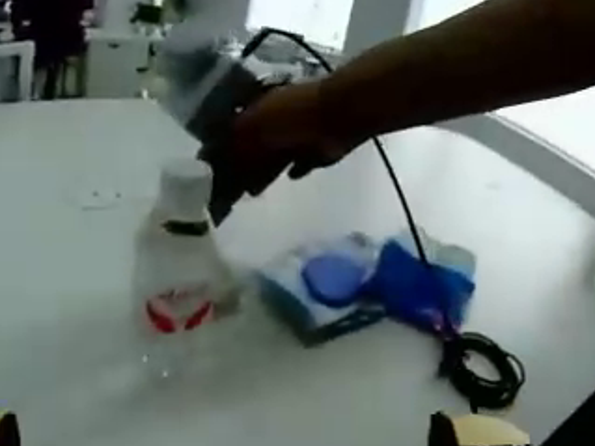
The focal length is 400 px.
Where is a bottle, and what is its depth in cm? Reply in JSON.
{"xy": [179, 278], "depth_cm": 25.3}
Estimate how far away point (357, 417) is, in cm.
29.3
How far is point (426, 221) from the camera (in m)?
0.60
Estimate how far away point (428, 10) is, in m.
2.33
